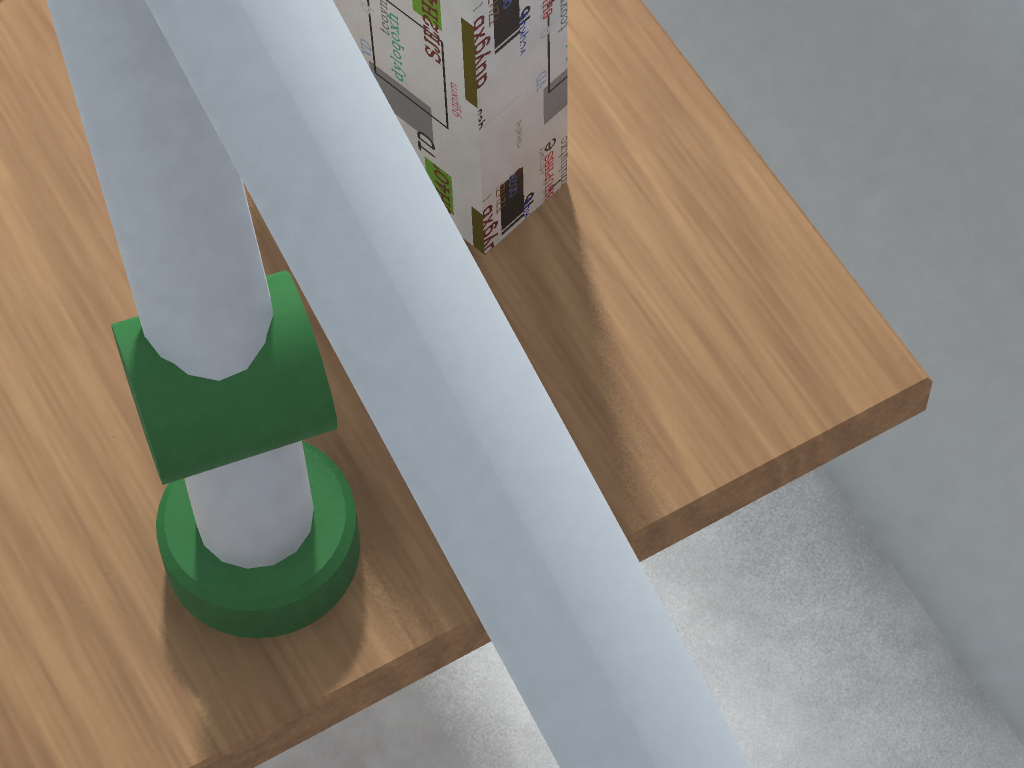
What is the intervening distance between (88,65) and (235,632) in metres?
0.311

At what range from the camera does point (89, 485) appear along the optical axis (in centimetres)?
115.3

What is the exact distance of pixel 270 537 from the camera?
3.519ft

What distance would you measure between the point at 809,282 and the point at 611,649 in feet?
1.600

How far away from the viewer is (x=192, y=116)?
2.955 feet

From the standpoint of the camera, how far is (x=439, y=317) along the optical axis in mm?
747

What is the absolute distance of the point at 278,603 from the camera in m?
1.088

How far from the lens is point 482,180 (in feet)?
3.798

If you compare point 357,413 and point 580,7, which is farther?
point 580,7

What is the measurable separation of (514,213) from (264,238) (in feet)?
0.382

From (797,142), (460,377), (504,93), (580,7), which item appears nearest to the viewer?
(460,377)

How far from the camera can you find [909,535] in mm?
1777

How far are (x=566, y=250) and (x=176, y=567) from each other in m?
0.243

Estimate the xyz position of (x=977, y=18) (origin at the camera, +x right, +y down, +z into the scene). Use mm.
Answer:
(238, -187, 1350)

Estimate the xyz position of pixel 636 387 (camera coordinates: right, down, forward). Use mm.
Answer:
(55, 2, 1173)

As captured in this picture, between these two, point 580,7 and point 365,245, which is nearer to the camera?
point 365,245

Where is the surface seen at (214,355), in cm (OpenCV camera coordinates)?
(-10.9, -1.0, 96.5)

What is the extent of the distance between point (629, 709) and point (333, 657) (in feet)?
1.276

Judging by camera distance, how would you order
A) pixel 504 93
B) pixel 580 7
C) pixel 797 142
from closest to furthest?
1. pixel 504 93
2. pixel 580 7
3. pixel 797 142

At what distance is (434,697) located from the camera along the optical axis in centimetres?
179.0

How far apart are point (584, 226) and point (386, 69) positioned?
0.128 meters

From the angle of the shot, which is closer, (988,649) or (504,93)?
(504,93)

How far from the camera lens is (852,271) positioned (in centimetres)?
165.5
